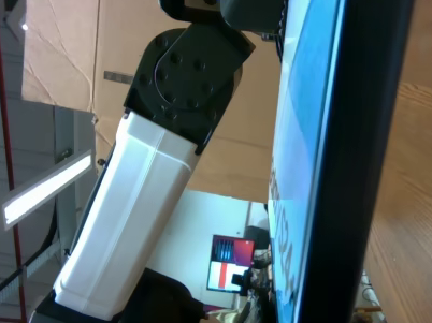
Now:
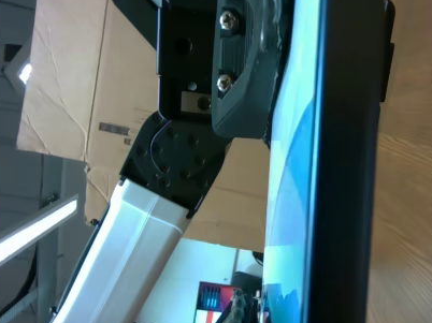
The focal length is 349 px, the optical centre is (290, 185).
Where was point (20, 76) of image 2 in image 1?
[23, 26]
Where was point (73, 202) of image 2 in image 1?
[87, 157]
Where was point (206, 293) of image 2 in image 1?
[220, 246]
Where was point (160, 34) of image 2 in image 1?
moved
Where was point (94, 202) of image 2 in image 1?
[103, 152]
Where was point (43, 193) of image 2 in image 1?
[57, 149]
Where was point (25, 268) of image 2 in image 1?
[46, 222]
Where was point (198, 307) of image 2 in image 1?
[212, 259]
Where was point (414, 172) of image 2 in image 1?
out of view
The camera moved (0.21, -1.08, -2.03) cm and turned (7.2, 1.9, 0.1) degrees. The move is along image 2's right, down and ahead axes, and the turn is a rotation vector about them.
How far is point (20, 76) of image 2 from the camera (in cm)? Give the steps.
Match in image 1: (23, 26)
Lens distortion: small
Without the rotation = (23, 26) rotated by (-7.2, -1.9, -0.1) degrees = (17, 73)
Parallax in x = 17 - 20 = -3 px, too small to triangulate
Depth ≈ 246.6 cm
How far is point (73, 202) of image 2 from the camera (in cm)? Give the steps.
Match in image 1: (87, 157)
Lens distortion: small
Without the rotation = (87, 157) rotated by (-7.2, -1.9, -0.1) degrees = (72, 201)
Parallax in x = 72 - 73 = -1 px, too small to triangulate
Depth ≈ 283.2 cm
